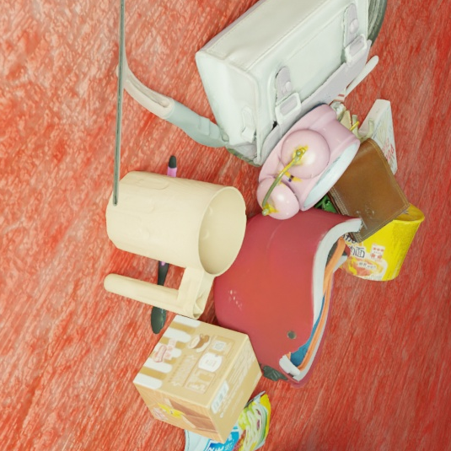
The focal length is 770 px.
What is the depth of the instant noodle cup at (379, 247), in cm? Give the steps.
Edge pixels: (411, 204), (375, 281)
Actual size ≈ 13.4 cm
Size in pixels = √((411 - 375)² + (281 - 204)²) = 85 px
Depth = focal length × actual size / size in pixels = 770 × 13.4 / 85 = 121.4 cm
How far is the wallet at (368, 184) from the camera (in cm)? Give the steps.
Edge pixels: (359, 145), (398, 216)
Actual size ≈ 11.6 cm
Size in pixels = √((398 - 359)² + (216 - 145)²) = 81 px
Depth = focal length × actual size / size in pixels = 770 × 11.6 / 81 = 110.3 cm
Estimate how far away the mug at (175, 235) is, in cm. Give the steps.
Edge pixels: (174, 177), (175, 313)
Actual size ≈ 12.7 cm
Size in pixels = √((175 - 174)² + (313 - 177)²) = 136 px
Depth = focal length × actual size / size in pixels = 770 × 12.7 / 136 = 71.9 cm
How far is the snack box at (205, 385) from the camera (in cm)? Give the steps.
Edge pixels: (226, 328), (171, 424)
Actual size ≈ 11.9 cm
Size in pixels = √((226 - 171)² + (424 - 328)²) = 111 px
Depth = focal length × actual size / size in pixels = 770 × 11.9 / 111 = 82.5 cm
